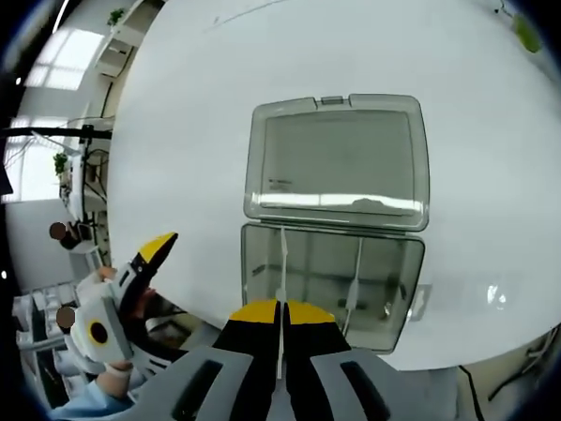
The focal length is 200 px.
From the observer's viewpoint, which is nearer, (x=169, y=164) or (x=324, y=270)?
(x=324, y=270)

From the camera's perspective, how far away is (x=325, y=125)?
0.166 m

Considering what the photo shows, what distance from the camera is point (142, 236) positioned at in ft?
1.182

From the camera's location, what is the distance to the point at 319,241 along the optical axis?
0.651ft

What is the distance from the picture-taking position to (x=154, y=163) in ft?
1.056

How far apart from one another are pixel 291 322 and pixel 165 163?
0.333m

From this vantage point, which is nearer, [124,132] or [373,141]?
[373,141]

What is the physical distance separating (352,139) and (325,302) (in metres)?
0.170

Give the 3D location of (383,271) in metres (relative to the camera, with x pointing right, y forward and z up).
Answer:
(0.102, 0.171, -0.060)

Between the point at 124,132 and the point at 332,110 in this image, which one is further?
the point at 124,132

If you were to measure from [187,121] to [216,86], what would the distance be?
0.075m

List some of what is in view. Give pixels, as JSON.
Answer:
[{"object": "divider", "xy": [283, 254]}]

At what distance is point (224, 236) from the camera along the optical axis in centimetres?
25.2

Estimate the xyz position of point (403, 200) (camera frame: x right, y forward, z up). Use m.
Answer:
(0.100, 0.139, 0.009)

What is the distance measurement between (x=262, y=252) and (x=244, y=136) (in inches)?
5.54

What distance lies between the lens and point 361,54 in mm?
162

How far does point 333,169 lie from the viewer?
16.5 centimetres

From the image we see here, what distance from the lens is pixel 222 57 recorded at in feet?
0.797
